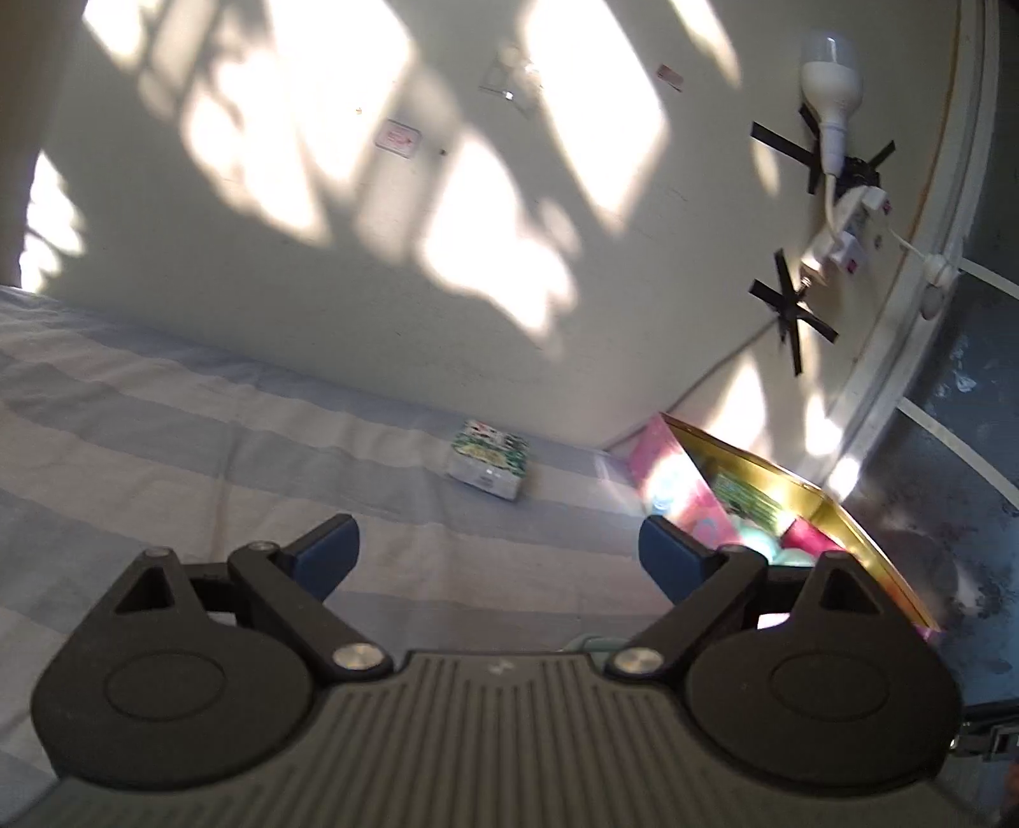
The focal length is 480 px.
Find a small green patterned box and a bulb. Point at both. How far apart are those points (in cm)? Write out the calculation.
Small green patterned box: at (486, 458), depth ≈ 34.0 cm
Bulb: at (829, 79), depth ≈ 31.0 cm
Difference in the image plane ≈ 51.7 cm
Depth difference = 34.0 - 31.0 = 3.0 cm
Total distance = sqrt(difference in the image plane^2 + depth difference^2) = sqrt(51.7^2 + 3.0^2) = 51.8 cm
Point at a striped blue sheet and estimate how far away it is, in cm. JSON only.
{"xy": [135, 438], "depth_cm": 21.5}
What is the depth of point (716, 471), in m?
0.545
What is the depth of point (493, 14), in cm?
28.4
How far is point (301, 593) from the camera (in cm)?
7.9
